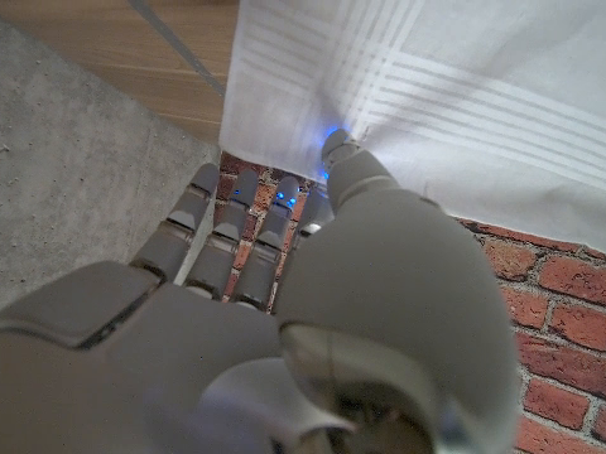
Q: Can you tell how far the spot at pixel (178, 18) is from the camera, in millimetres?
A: 233 millimetres
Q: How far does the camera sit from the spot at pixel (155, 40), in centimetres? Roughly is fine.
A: 28 centimetres
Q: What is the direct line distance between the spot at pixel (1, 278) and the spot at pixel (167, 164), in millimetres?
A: 348 millimetres
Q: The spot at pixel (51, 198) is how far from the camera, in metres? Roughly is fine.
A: 0.38 metres
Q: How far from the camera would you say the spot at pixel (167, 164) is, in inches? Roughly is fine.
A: 24 inches
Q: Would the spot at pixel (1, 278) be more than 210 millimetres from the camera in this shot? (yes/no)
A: yes
